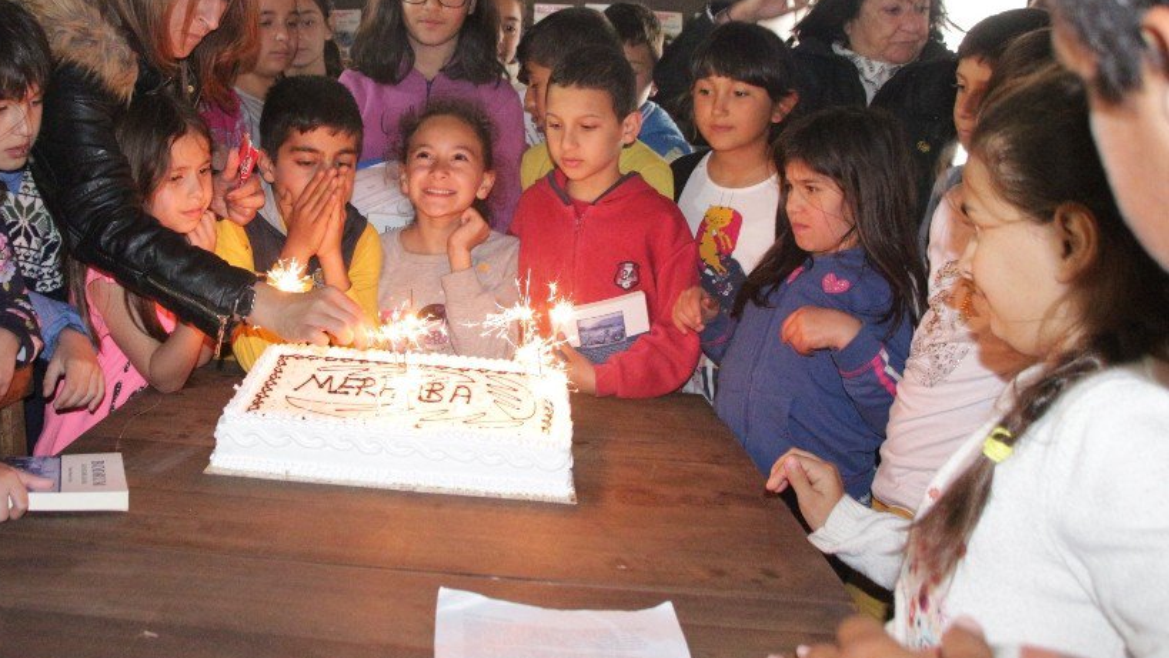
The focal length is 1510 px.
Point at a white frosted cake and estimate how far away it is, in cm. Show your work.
Location: (398, 424)
Edges: (224, 413), (570, 436)
Apparent size = √((570 - 224)² + (436 - 413)²) = 347 px
Physical size ≈ 41.8 cm
Depth = focal length × physical size / apparent size = 1510 × 41.8 / 347 = 181.9 cm
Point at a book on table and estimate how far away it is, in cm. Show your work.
Location: (77, 483)
Edges: (6, 461), (127, 487)
Apparent size = √((127 - 6)² + (487 - 461)²) = 124 px
Physical size ≈ 14.0 cm
Depth = focal length × physical size / apparent size = 1510 × 14.0 / 124 = 170.5 cm
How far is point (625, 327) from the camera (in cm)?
242.9
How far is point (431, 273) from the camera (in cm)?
254.6
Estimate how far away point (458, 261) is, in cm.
249.3
